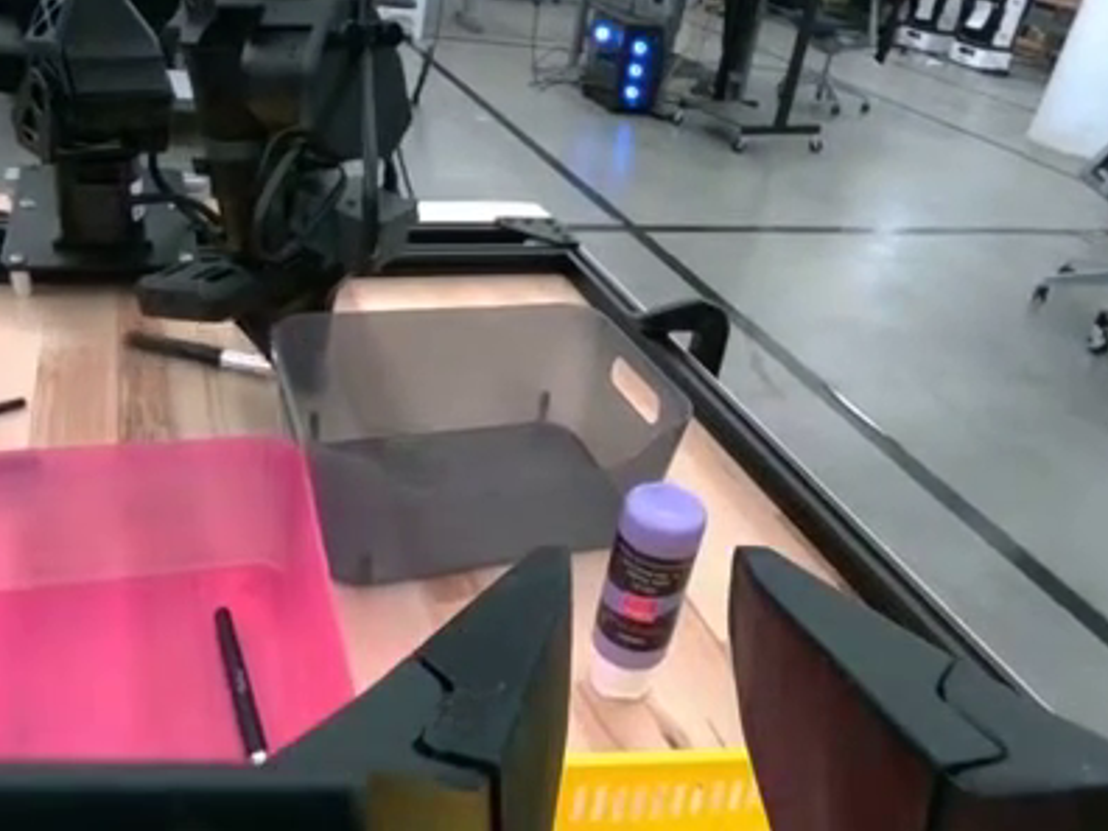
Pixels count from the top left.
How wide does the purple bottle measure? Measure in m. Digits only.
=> 0.033
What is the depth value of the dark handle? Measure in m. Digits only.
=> 0.586
